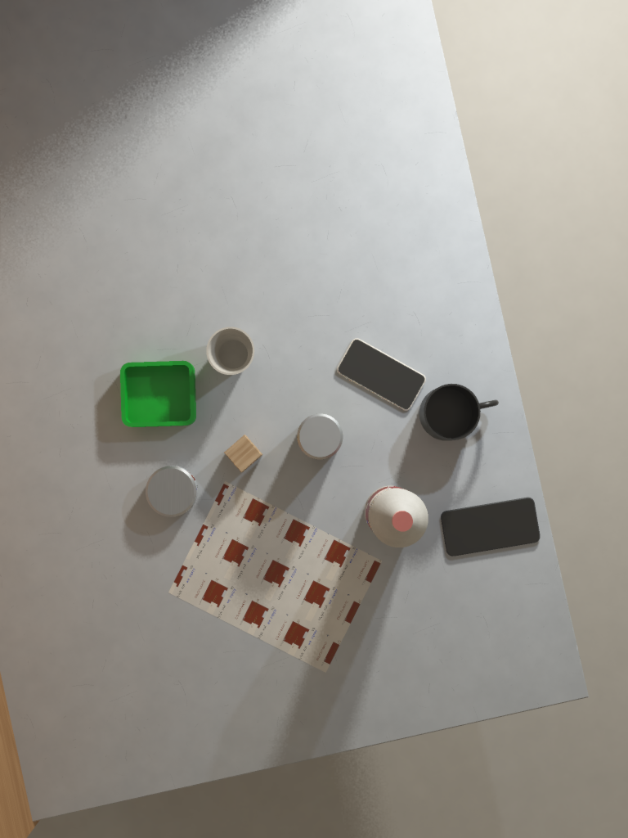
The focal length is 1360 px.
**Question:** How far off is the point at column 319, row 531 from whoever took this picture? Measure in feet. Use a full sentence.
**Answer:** The z-distance from the camera to the point at column 319, row 531 is 7.5 ft.

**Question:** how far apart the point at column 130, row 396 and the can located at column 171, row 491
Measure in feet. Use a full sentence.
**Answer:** The point at column 130, row 396 and the can located at column 171, row 491 sit about 0.6 ft from each other.

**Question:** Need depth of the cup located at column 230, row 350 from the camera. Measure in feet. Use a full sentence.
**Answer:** The depth of the cup located at column 230, row 350 is 7.5 ft.

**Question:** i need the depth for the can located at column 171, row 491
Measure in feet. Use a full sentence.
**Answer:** Judging by eye, the can located at column 171, row 491 is 7.4 ft from the camera.

